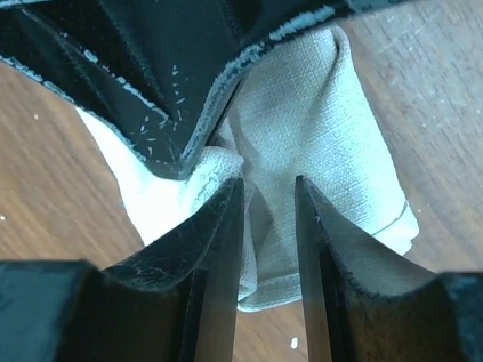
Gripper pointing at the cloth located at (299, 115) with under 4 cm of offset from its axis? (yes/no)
yes

